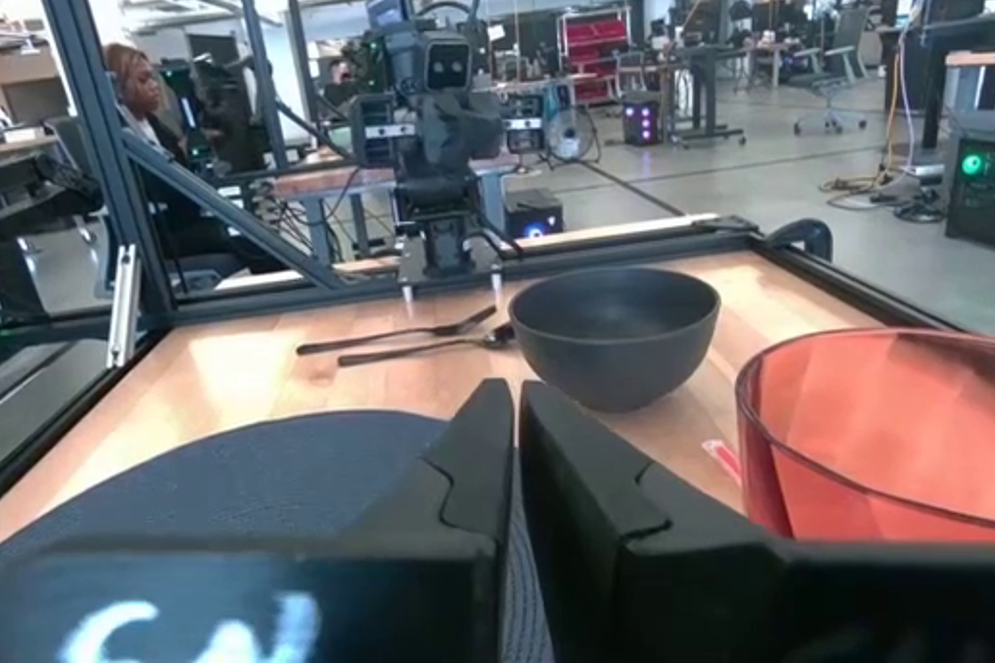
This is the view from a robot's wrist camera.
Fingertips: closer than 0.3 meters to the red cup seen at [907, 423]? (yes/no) yes
